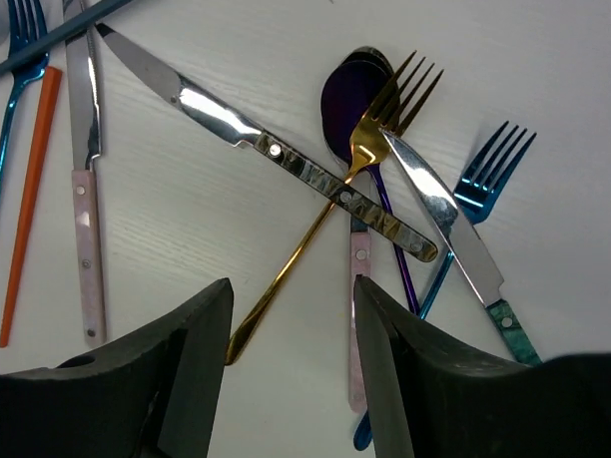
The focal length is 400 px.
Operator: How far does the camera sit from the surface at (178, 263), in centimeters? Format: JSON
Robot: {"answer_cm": 24.7}
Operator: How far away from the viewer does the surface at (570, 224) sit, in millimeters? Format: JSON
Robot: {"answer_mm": 224}
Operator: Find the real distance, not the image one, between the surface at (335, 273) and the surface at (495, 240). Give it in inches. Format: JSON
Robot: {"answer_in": 3.7}
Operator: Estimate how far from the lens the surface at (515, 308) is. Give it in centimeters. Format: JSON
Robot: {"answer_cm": 23.4}
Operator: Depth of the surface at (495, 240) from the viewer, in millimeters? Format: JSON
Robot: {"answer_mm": 229}
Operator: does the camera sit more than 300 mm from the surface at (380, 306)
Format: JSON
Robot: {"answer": false}
